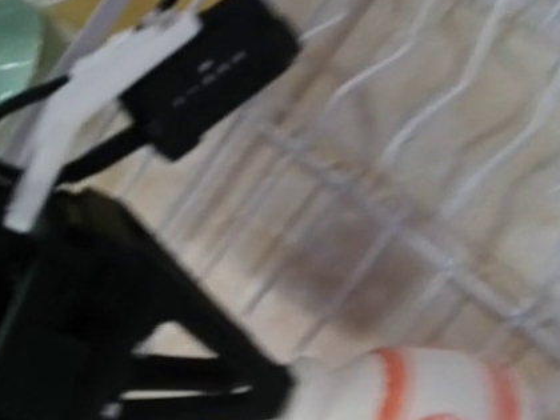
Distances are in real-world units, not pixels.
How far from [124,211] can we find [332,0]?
192 mm

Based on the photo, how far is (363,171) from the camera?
0.314 metres

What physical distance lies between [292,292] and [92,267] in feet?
0.549

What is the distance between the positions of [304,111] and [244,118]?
0.036m

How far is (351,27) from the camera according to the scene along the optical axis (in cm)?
34.0

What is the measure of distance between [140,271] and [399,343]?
5.77 inches

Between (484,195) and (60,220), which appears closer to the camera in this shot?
(60,220)

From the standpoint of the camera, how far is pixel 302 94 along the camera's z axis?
0.343 metres

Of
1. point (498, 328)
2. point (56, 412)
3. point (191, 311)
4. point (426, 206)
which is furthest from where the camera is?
point (426, 206)

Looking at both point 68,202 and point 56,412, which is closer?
point 56,412

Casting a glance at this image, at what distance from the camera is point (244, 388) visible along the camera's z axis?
22.9cm

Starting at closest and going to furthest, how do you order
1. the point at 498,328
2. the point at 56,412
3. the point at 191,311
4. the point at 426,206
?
the point at 56,412
the point at 191,311
the point at 498,328
the point at 426,206

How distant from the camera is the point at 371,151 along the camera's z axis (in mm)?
315

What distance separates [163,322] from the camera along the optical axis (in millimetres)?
181

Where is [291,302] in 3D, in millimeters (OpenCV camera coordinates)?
(5, 43, 314)

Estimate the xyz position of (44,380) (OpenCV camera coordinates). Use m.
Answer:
(-0.056, 0.040, 0.154)

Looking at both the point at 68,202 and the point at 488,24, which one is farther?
the point at 488,24

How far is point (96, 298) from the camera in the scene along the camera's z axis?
0.166 metres

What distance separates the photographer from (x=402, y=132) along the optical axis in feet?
1.011

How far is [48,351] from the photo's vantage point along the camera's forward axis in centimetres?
15.2

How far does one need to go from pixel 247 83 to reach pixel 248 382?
9.3 cm

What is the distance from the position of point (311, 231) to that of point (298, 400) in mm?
132

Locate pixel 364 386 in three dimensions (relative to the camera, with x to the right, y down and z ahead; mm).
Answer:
(25, 51, 194)
